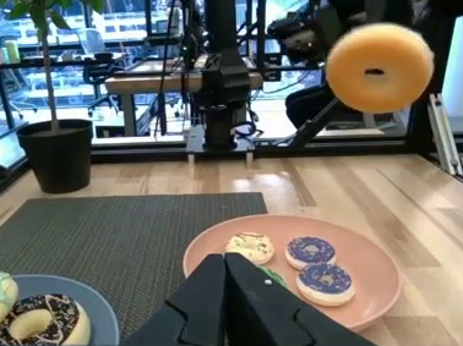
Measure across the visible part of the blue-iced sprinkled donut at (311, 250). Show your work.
Physical size ~ 4.3 cm
Edges: (288, 249), (333, 249)
Apparent size = 333 - 288 = 45 px
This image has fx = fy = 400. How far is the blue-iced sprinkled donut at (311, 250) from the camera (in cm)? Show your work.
Distance = focal length * physical size / apparent size = 400 * 4.3 / 45 = 38.2 cm
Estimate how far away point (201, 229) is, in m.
0.465
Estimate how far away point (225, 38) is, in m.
0.659
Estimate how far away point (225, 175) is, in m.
0.631
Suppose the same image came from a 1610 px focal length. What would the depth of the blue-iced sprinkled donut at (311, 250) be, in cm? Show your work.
Distance = focal length * physical size / apparent size = 1610 * 4.3 / 45 = 153.8 cm
